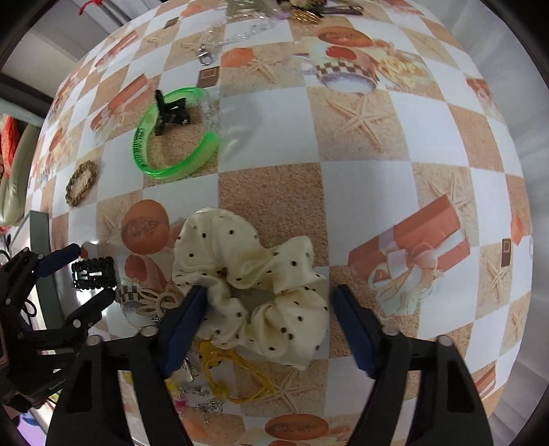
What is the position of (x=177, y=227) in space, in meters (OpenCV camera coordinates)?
(-0.063, -0.004, 0.136)

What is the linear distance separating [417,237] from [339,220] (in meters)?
0.057

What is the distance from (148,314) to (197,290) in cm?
7.5

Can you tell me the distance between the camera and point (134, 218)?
0.142 metres

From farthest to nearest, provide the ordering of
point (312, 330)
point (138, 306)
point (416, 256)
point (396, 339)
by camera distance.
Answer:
point (138, 306), point (416, 256), point (312, 330), point (396, 339)

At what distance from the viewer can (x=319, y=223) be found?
0.123 m

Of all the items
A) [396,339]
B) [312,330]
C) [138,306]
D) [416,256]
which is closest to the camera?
[396,339]

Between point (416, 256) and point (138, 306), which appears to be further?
point (138, 306)

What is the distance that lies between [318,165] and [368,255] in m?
0.063

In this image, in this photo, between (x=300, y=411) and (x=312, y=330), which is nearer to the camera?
(x=312, y=330)

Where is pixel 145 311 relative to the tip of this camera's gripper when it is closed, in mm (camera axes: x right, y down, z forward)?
(-98, 25, 9)

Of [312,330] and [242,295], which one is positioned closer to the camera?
[312,330]

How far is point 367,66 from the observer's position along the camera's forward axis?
119 millimetres

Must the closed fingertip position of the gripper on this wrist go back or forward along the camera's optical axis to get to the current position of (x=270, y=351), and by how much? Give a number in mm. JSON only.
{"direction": "back", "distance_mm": 36}

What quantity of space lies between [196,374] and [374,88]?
261 millimetres

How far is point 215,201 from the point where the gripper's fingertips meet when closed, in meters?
0.068

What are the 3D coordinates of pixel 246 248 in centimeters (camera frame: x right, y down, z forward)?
(-1.2, 0.8, 11.1)

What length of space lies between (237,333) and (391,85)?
211 millimetres

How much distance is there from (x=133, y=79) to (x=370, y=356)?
1.005ft

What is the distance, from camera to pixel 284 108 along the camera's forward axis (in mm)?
128

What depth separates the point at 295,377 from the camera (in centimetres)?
12.1

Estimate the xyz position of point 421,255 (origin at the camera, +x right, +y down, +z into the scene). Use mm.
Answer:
(101, 14, 113)

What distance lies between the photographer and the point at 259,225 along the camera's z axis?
0.420 ft

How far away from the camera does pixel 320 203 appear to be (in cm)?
12.3

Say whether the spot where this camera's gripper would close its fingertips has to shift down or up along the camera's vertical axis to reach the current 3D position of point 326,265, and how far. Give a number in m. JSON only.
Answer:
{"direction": "up", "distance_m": 0.018}

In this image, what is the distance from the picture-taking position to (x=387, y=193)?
0.385 ft

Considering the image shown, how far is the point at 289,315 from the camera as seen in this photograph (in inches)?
3.64
